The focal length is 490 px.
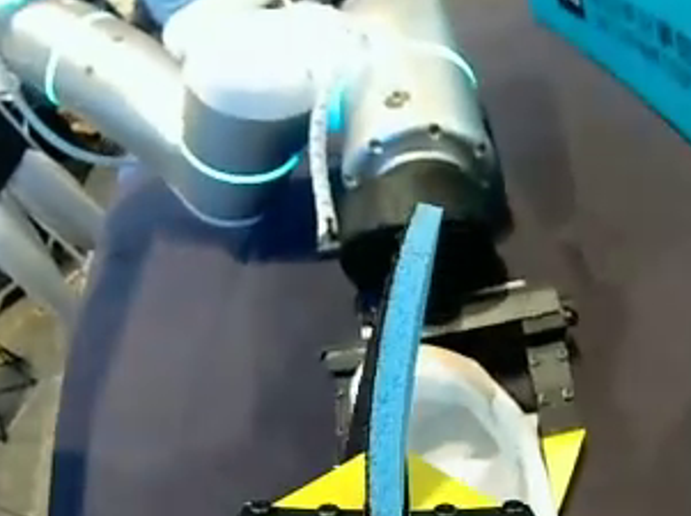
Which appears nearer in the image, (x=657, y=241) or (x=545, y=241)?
(x=657, y=241)

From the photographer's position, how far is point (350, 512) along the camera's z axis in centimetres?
8.7

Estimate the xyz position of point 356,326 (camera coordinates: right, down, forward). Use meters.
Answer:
(0.008, 0.048, 0.334)

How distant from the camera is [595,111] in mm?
360

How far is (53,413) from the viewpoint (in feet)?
5.71

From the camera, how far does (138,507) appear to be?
0.32 metres

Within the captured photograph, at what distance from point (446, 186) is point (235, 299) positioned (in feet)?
0.85

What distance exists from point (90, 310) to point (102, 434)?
0.19 meters

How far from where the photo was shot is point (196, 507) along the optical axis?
11.73 inches

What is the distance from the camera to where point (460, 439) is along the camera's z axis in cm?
16.9

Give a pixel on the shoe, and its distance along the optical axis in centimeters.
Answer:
[490, 434], 16.7 centimeters

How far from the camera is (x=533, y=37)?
466 mm

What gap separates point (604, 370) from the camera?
237mm

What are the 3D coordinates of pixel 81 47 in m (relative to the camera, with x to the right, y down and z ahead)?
(-0.234, -0.185, 0.350)

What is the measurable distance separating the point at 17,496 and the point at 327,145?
219.2 cm

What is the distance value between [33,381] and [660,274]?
8.208ft

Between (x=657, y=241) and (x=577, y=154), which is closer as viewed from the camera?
(x=657, y=241)

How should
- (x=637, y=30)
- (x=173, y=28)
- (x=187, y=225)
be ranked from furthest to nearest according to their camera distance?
(x=173, y=28) > (x=187, y=225) > (x=637, y=30)

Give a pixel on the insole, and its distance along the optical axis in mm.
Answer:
(402, 319), 101 mm
